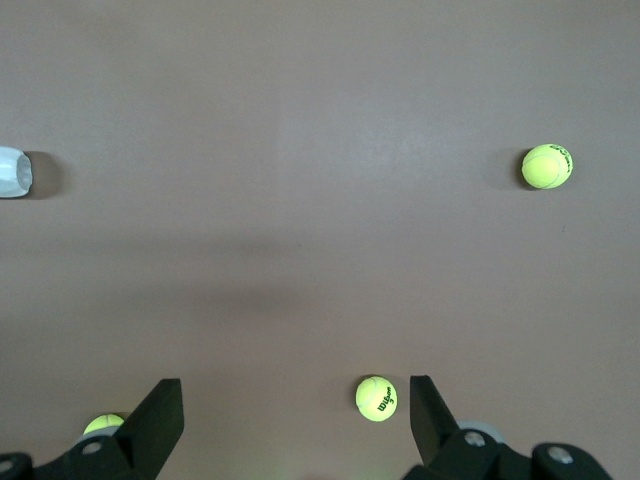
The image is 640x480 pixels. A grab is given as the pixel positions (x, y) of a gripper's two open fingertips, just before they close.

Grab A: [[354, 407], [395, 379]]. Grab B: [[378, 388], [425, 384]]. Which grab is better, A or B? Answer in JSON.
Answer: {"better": "A", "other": "finger_hits_object"}

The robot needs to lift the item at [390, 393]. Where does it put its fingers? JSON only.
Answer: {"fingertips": [[350, 400], [400, 389]]}

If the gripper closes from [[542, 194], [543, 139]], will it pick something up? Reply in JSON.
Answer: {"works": true}

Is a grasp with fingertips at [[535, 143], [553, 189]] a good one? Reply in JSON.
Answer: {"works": true}

